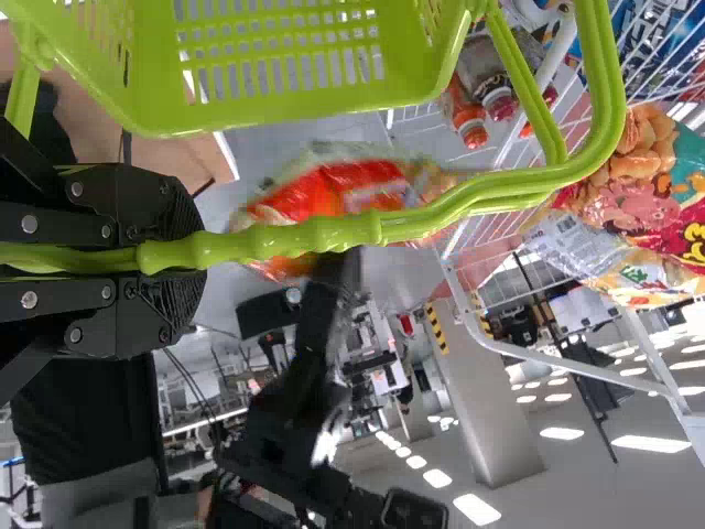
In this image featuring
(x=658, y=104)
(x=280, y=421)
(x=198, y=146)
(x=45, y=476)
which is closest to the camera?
(x=280, y=421)

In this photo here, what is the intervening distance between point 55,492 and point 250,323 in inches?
98.55

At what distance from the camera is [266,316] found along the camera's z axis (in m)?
3.431

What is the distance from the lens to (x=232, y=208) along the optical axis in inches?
85.10

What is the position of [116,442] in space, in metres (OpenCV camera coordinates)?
(-0.574, 0.444, 1.044)

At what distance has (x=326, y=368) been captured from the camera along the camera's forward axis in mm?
318

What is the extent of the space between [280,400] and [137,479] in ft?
3.382

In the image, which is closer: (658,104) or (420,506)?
(420,506)

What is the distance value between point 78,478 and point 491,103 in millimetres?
1136

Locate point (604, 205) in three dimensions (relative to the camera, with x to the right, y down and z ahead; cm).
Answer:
(29.1, -6.3, 49.5)

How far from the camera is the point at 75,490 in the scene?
949mm

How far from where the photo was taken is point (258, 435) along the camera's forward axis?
0.959 ft

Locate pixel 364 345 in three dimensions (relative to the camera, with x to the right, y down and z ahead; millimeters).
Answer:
(137, 945, 4802)

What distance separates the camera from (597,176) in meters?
0.478

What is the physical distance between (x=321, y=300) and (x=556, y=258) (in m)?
0.466

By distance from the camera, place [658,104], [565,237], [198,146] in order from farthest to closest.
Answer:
1. [198,146]
2. [565,237]
3. [658,104]

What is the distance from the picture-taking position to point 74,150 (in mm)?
1221

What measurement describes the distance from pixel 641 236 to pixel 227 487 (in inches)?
20.02

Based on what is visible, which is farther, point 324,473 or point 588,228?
point 588,228

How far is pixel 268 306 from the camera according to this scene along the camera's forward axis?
11.351 feet

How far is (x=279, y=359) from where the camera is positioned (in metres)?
3.764

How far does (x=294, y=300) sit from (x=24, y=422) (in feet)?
8.495
